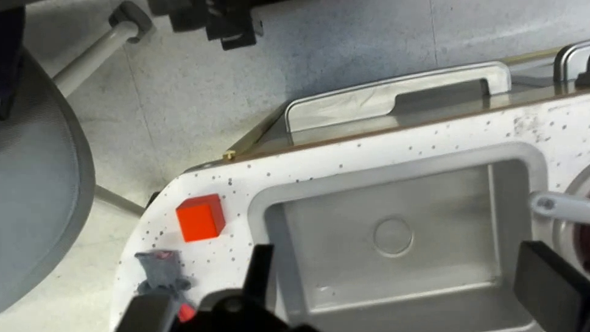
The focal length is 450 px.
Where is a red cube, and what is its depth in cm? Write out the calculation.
Location: (200, 218)
Edges: (179, 223), (223, 214)
Size in the image = √((223 - 179)² + (223 - 214)²) = 45 px
True size ≈ 3.6 cm
Depth = focal length · true size / size in the image = 450 · 3.6 / 45 = 36.0 cm
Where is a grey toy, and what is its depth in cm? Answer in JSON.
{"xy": [162, 271], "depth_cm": 38.2}
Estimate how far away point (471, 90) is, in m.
0.455
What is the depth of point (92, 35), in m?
0.885
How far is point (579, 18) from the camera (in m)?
0.830
